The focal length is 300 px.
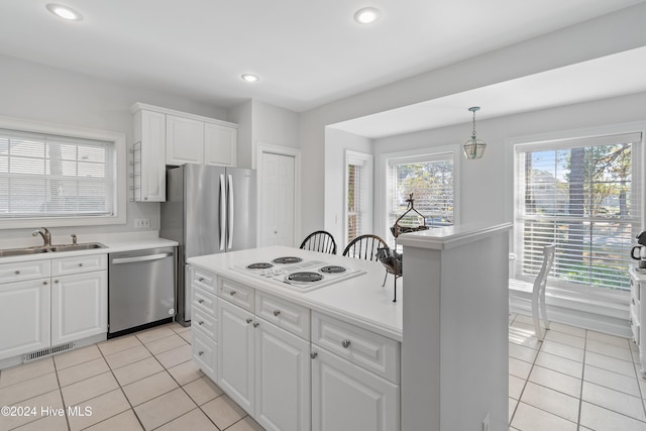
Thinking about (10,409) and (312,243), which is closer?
(10,409)

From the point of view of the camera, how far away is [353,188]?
16.2ft

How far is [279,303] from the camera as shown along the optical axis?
1.54m

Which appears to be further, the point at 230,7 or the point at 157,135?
the point at 157,135

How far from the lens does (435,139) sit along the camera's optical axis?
4.40 metres

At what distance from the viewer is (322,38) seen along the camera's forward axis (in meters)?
2.55

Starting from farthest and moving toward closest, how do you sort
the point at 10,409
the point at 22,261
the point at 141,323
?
the point at 141,323 → the point at 22,261 → the point at 10,409

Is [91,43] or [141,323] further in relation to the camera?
[141,323]

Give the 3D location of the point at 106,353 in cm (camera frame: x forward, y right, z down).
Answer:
(271, -198, 126)

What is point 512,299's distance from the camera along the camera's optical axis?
148 inches

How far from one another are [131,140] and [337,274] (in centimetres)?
318

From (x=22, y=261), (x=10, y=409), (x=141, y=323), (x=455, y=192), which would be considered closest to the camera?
(x=10, y=409)

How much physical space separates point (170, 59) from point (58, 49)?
0.96 m

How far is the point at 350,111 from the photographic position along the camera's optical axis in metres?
3.90

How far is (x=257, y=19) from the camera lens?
229 cm

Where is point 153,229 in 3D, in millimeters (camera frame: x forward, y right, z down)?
(3760, -2145, 179)

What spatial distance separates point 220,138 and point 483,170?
3.57 m

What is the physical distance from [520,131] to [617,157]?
37.7 inches

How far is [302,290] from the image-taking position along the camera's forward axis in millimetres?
1501

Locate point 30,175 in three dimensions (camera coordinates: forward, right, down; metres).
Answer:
(2.98, -2.94, -0.41)

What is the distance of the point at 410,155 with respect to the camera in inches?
184

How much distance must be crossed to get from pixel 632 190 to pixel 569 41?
186 cm

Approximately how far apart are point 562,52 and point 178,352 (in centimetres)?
413
